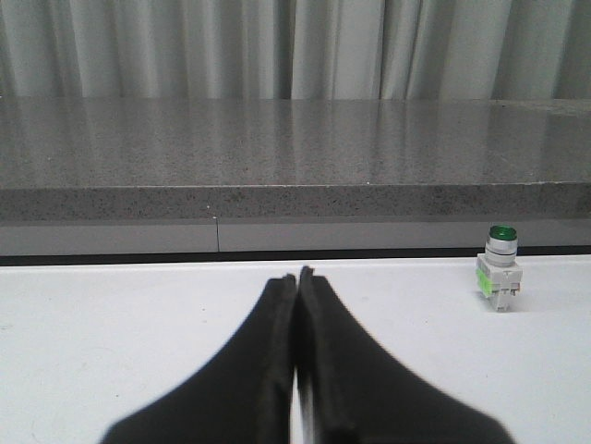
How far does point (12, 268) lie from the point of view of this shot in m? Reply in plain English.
The depth of point (12, 268) is 0.519 m.

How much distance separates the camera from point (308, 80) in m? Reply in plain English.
Point (308, 80) appears at a camera distance of 1.103 m.

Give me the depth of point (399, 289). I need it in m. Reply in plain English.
The camera is separated from point (399, 289) by 0.486 m.

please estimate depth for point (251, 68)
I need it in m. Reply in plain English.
Along the camera's viewing axis, point (251, 68) is 1.109 m out.

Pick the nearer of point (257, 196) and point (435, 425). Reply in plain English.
In the depth comparison of point (257, 196) and point (435, 425), the closer one is point (435, 425).

